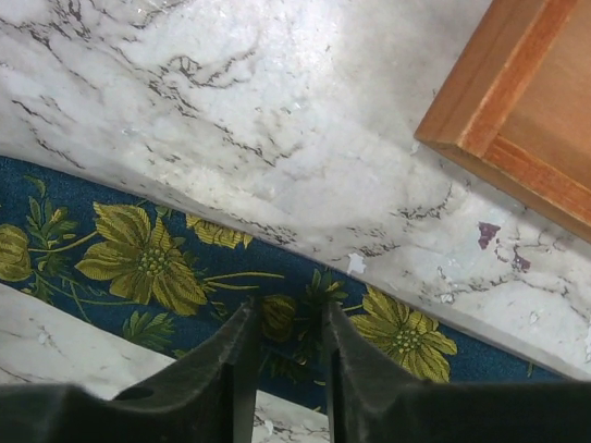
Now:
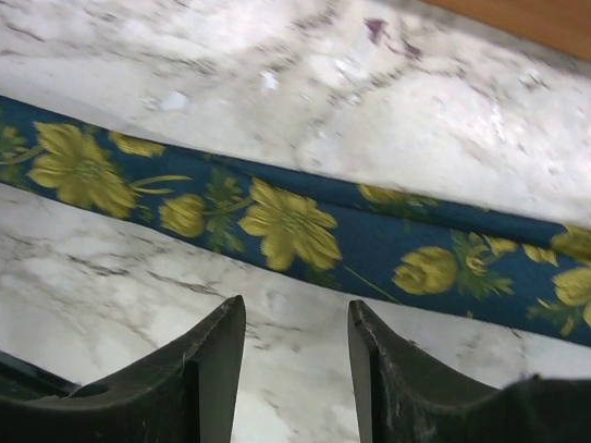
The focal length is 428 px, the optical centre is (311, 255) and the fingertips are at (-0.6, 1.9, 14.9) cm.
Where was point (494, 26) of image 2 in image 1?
out of view
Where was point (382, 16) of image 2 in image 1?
[498, 222]
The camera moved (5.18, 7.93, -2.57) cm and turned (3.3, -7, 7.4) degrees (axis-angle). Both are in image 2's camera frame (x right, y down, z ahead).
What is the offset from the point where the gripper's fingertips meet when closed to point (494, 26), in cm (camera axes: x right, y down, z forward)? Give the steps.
In image 1: out of view, so can't triangulate
Depth by eye ≈ 15.7 cm
Right of the camera = (x - centre x) * depth / focal length = (494 - 311) * 15.7 / 428 = 6.7 cm
Down from the camera = (y - centre y) * depth / focal length = (26 - 255) * 15.7 / 428 = -8.4 cm
Offset = (right, down, depth) - fingertips = (6.7, -8.4, 15.7) - (-0.6, 1.9, 14.9) = (7.3, -10.3, 0.8) cm
Would closing now pinch that exact spot? no
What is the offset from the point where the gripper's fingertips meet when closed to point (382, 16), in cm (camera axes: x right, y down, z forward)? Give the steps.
In image 1: (498, 222)
Lens distortion: small
Corrected for the turn = (498, 222) rotated by (-3.3, 7, -7.4) degrees = (558, 217)
Disparity in y = 217 - 16 = 201 px
Pixels from centre = 217 - 255 = -38 px
Depth = (focal length * move down - pixels from centre * move ahead) / disparity = (428 * 7.93 - (-38) * (-2.57)) / 201 = (3394.04 - 97.66) / 201 = 3296.38 / 201 = 16.4 cm
Right of the camera ≈ 2.8 cm
Down from the camera ≈ -9.3 cm
Offset = (right, down, depth) - fingertips = (2.8, -9.3, 16.4) - (-0.6, 1.9, 14.9) = (3.4, -11.2, 1.5) cm
Would closing now pinch that exact spot? no
